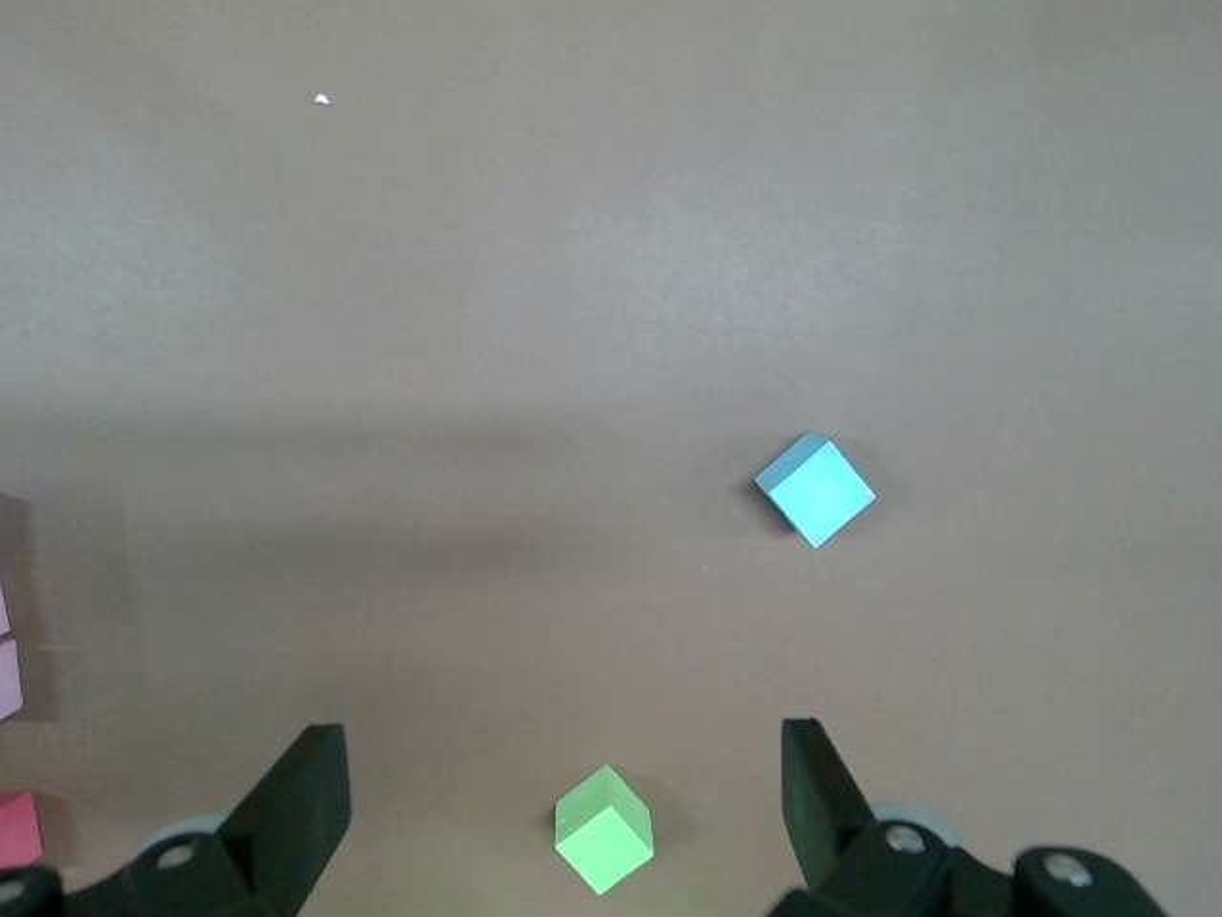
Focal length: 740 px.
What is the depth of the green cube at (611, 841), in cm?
60.5
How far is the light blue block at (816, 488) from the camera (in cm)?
57.5
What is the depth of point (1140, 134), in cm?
57.3
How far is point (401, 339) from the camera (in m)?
0.589
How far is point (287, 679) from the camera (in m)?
0.635
